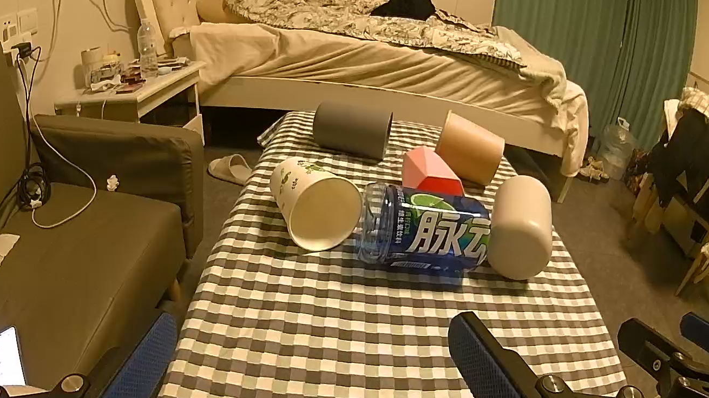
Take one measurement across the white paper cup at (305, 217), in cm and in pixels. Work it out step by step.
Physical span ≈ 6.8 cm
Edges: (294, 242), (327, 171)
Span in pixels = √((327 − 294)² + (242 − 171)²) = 78 px
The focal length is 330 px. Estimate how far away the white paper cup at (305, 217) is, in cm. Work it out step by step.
Depth = focal length × physical span / span in pixels = 330 × 6.8 / 78 = 28.8 cm
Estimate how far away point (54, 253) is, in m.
0.53
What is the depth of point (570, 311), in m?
0.24
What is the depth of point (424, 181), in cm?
30.8
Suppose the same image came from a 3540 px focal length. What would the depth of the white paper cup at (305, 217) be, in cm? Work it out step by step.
Depth = focal length × physical span / span in pixels = 3540 × 6.8 / 78 = 308.6 cm
